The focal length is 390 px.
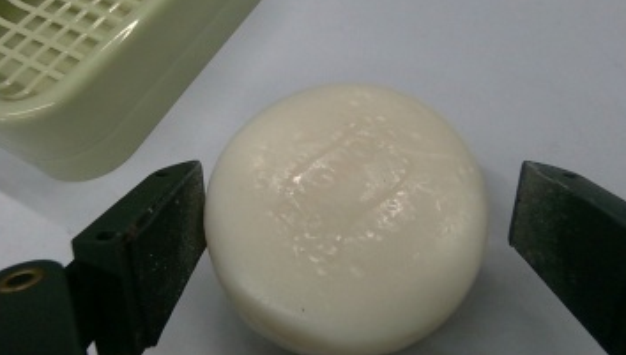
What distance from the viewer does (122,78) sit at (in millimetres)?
118

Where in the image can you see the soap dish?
[85, 53]

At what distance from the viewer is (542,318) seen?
10.5 cm

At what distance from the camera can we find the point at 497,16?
5.98 inches

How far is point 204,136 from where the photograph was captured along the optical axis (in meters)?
0.137

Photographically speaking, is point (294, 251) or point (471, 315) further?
point (471, 315)

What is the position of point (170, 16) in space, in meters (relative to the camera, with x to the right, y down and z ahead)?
(-0.046, -0.052, 0.125)

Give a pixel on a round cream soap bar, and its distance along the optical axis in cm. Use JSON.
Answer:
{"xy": [345, 221], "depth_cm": 8.3}

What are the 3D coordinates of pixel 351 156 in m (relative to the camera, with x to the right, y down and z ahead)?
(0.009, -0.005, 0.089)

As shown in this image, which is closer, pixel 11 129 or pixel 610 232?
pixel 610 232

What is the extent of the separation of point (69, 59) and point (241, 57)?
0.061 metres

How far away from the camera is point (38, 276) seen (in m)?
0.062

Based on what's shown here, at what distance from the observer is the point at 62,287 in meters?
0.059

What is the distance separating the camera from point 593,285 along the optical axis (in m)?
0.070

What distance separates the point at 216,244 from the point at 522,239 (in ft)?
0.235

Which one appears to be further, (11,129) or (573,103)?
(573,103)

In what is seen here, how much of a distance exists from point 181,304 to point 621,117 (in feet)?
0.517

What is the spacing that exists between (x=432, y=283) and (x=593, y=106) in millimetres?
104

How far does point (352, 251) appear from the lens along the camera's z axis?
80mm
